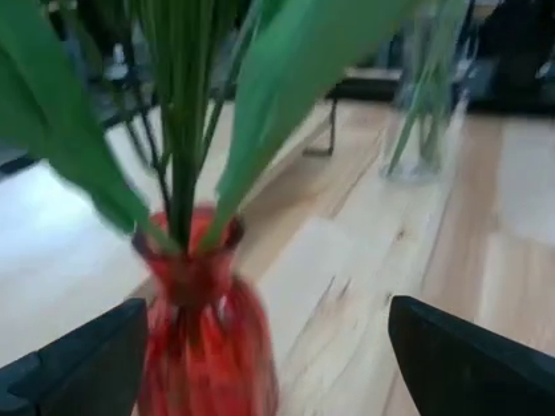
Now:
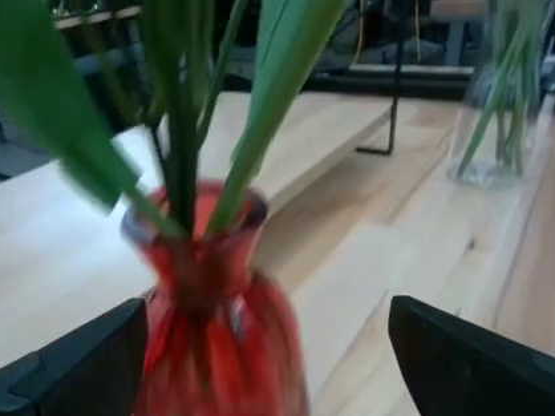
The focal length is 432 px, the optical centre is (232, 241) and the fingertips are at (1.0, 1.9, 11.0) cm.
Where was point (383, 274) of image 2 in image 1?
[330, 262]
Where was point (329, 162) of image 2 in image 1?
[281, 167]
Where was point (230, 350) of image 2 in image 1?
[218, 340]
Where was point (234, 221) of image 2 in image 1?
[221, 239]
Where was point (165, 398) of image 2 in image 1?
[165, 381]
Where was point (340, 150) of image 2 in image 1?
[289, 156]
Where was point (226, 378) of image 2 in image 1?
[216, 362]
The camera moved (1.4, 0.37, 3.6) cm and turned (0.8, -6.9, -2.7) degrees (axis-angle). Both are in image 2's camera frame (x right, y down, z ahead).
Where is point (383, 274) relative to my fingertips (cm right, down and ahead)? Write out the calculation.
Match in image 1: (330, 262)
Lens distortion: small
Without the rotation = (330, 262) rotated by (-0.8, 6.9, 2.7) degrees = (385, 275)
Parallax in x = 385 − 383 = 2 px, too small to triangulate
Estimated depth ≈ 25.4 cm
Right of the camera = (x − centre x) × depth ÷ focal length = (383 − 232) × 25.4 ÷ 432 = 8.9 cm
Down from the camera = (y − centre y) × depth ÷ focal length = (274 − 241) × 25.4 ÷ 432 = 1.9 cm
Offset = (right, down, depth) − fingertips = (8.9, 1.9, 25.4) − (1.0, 1.9, 11.0) = (7.9, 0.0, 14.4) cm
If I closed now, would that point be between the fingertips? no
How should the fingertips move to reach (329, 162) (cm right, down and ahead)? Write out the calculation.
Match in image 1: (281, 167)
Lens distortion: small
Without the rotation = (281, 167) rotated by (-0.8, 6.9, 2.7) degrees = (338, 175)
Parallax in y = 175 − 162 = 13 px
Pixels from centre = 175 − 241 = -66 px
Depth = (focal length × move down − pixels from centre × move ahead) ÷ parallax = (432 × 0.37 − (-66) × 3.6) ÷ 13 = (159.84 − (-237.6)) ÷ 13 = 397.44 ÷ 13 = 30.6 cm
Right of the camera = (x − centre x) × depth ÷ focal length = (329 − 232) × 30.6 ÷ 432 = 6.9 cm
Down from the camera = (y − centre y) × depth ÷ focal length = (162 − 241) × 30.6 ÷ 432 = -5.6 cm
Offset = (right, down, depth) − fingertips = (6.9, -5.6, 30.6) − (1.0, 1.9, 11.0) = (5.9, -7.5, 19.6) cm
If I closed now, would that point be between the fingertips? no
